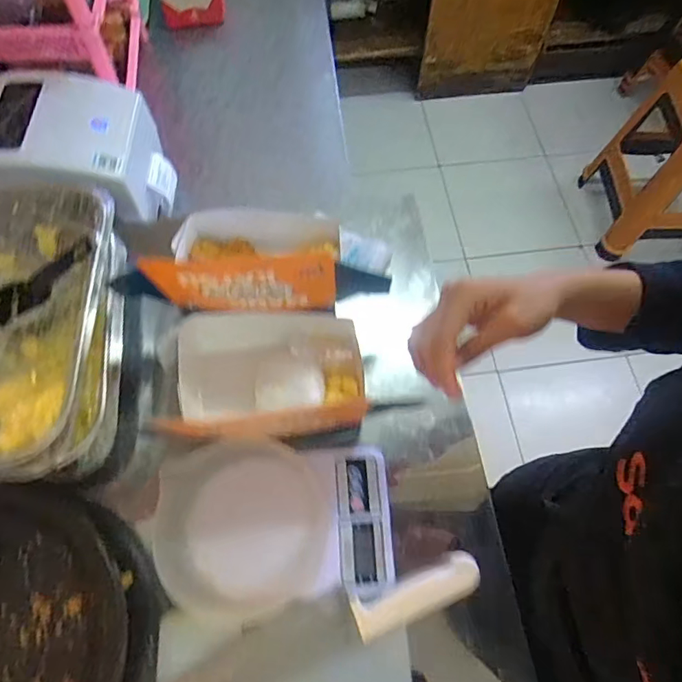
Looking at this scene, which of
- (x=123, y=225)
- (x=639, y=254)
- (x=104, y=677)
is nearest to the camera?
(x=104, y=677)

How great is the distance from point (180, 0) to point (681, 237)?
1541 mm

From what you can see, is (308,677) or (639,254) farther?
(639,254)

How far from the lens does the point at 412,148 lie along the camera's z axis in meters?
1.797

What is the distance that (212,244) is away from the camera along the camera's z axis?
621mm

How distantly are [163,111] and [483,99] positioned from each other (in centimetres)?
144.3

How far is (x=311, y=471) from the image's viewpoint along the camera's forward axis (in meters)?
0.512

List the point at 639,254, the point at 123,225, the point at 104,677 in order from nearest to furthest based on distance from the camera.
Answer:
the point at 104,677, the point at 123,225, the point at 639,254

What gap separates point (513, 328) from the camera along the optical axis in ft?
1.109

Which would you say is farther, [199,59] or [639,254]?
[639,254]

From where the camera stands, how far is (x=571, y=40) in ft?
6.206

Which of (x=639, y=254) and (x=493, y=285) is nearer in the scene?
(x=493, y=285)

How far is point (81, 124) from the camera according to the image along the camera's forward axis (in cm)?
71.3

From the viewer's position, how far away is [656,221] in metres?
1.520

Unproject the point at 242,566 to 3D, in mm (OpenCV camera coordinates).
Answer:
(-93, 212, 471)

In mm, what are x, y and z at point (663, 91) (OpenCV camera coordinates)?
(933, -724, 1451)

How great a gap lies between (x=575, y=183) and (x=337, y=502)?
1.767m

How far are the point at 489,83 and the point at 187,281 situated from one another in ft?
6.204

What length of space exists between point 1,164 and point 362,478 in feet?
1.833

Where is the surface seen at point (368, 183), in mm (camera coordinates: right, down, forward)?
(93, -526, 1679)

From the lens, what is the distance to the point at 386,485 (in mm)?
523

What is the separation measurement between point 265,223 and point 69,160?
354 millimetres

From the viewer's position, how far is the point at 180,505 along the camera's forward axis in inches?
18.45
